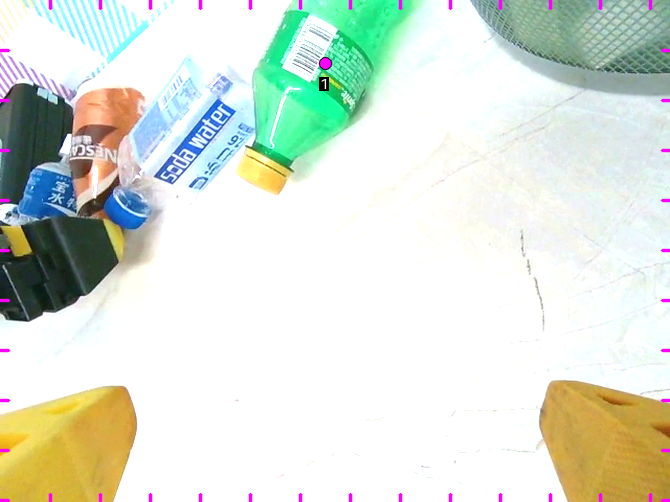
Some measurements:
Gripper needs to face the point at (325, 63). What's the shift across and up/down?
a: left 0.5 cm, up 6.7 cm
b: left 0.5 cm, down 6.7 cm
a
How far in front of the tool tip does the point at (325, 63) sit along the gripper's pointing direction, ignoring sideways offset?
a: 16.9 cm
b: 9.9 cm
a
